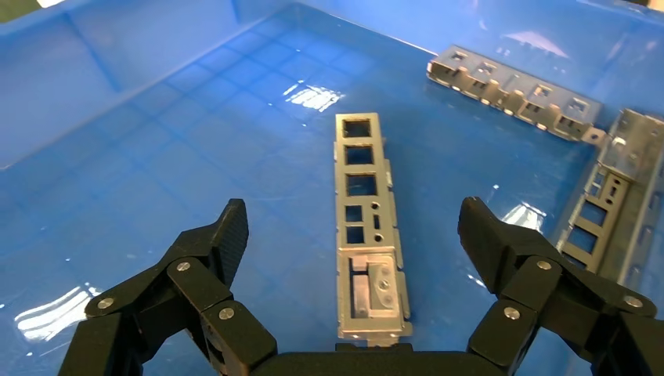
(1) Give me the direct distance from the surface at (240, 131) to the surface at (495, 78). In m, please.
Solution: 0.188 m.
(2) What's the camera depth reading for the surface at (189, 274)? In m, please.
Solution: 0.102 m.
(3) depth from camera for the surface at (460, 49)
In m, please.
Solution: 0.267 m.
